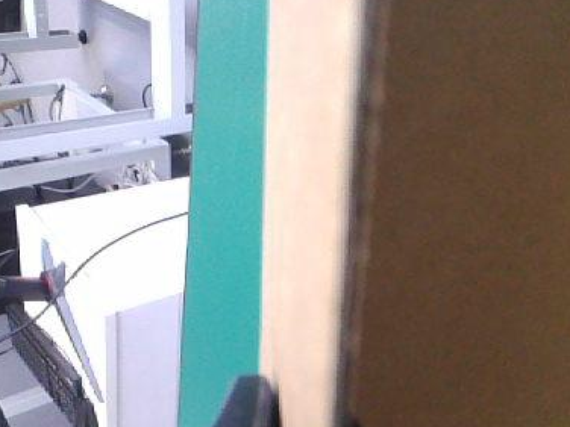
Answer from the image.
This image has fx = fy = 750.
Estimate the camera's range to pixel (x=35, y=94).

Close to 2.86 m.

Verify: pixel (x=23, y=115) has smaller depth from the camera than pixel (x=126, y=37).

no

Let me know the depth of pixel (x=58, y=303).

Depth: 1.42 m.

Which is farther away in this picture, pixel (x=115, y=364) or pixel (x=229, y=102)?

It would be pixel (x=115, y=364).

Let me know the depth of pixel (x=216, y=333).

About 0.56 m from the camera.

